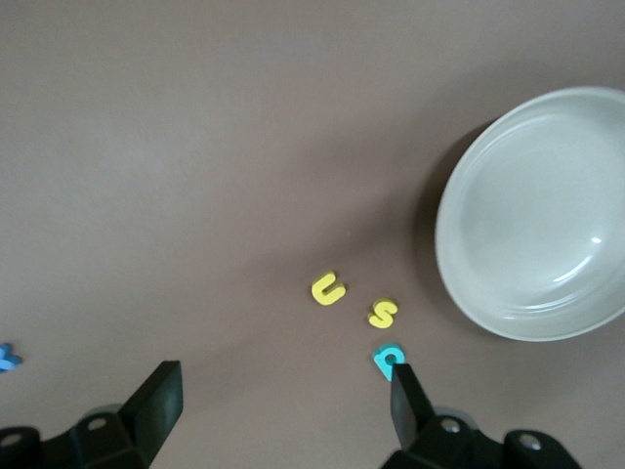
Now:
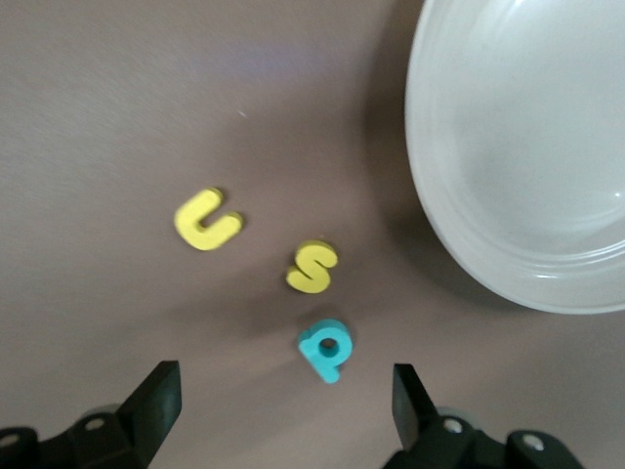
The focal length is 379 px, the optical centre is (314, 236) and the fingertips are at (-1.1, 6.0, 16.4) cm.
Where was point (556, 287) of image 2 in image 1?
[522, 325]
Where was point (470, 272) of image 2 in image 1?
[469, 316]
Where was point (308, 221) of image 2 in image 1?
[381, 287]
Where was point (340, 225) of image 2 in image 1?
[399, 289]
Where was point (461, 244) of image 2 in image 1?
[465, 301]
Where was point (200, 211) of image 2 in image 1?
[324, 284]
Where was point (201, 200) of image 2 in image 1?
[325, 278]
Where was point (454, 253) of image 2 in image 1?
[459, 304]
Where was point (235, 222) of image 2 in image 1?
[342, 289]
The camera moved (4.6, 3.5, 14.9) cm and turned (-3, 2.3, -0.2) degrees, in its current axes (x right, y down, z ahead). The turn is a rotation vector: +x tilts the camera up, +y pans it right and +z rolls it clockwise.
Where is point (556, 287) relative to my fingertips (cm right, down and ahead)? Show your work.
Same point in image 1: (522, 325)
Lens distortion: small
Without the rotation = (522, 325) rotated by (3, -2.3, 0.2) degrees = (500, 303)
Disparity in x = 500 − 556 = -56 px
Pixels from centre = 500 − 314 = 186 px
Depth = (focal length × move right − pixels from centre × move ahead) / disparity = (379 × 4.6 − 186 × 14.9) / (-56) = (1743.4 − 2771.4) / (-56) = -1028 / (-56) = 18.4 cm
Right of the camera = (x − centre x) × depth / focal length = (556 − 314) × 18.4 / 379 = 11.7 cm
Down from the camera = (y − centre y) × depth / focal length = (287 − 236) × 18.4 / 379 = 2.5 cm
From the fingertips = (right, down, depth) − fingertips = (11.7, 2.5, 18.4) − (-1.1, 6.0, 16.4) = (12.8, -3.5, 2.0) cm
Would the fingertips close on that exact spot? no
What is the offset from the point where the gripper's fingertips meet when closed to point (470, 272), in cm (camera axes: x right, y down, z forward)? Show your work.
Same point in image 1: (469, 316)
Lens distortion: small, but the shift is too small to rely on once the turn is undone
Depth by eye ≈ 16.3 cm
Right of the camera = (x − centre x) × depth / focal length = (470 − 314) × 16.3 / 379 = 6.7 cm
Down from the camera = (y − centre y) × depth / focal length = (272 − 236) × 16.3 / 379 = 1.5 cm
From the fingertips = (right, down, depth) − fingertips = (6.7, 1.5, 16.3) − (-1.1, 6.0, 16.4) = (7.8, -4.5, -0.1) cm
Would the fingertips close on that exact spot? no
